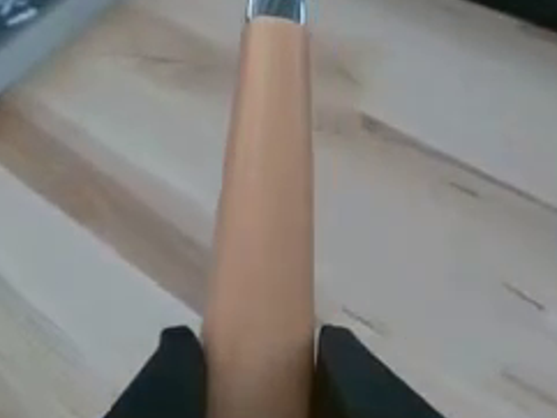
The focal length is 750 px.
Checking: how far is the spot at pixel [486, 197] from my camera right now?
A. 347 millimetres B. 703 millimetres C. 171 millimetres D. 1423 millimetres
A.
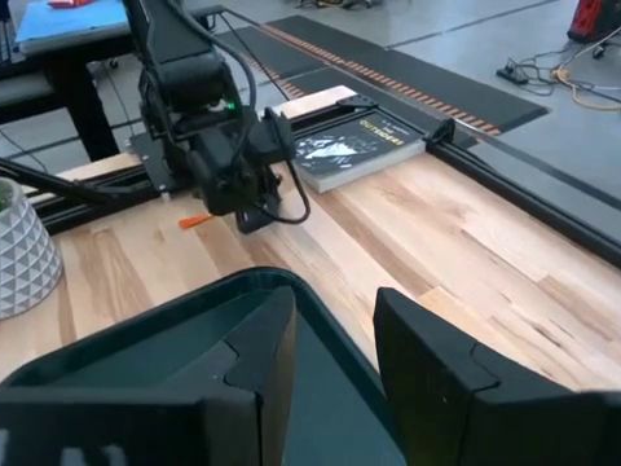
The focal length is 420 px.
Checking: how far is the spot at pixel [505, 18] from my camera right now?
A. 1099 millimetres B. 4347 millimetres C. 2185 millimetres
B.
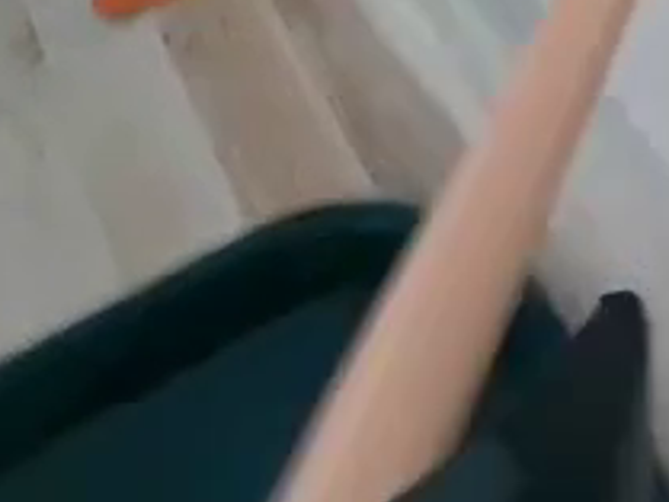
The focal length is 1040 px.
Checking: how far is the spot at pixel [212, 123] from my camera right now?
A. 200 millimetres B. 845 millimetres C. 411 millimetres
C.
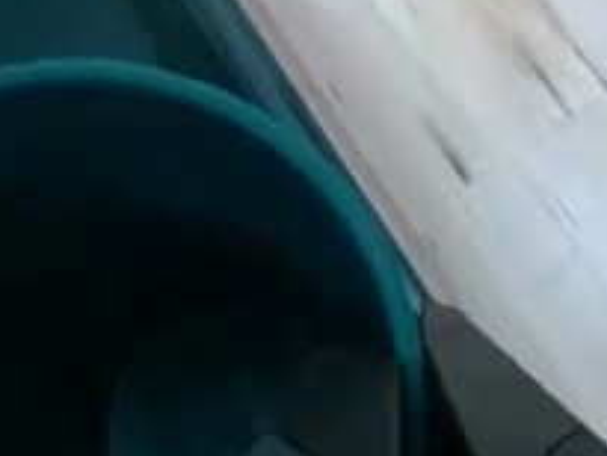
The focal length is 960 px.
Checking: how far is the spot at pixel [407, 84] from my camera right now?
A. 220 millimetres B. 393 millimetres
A.
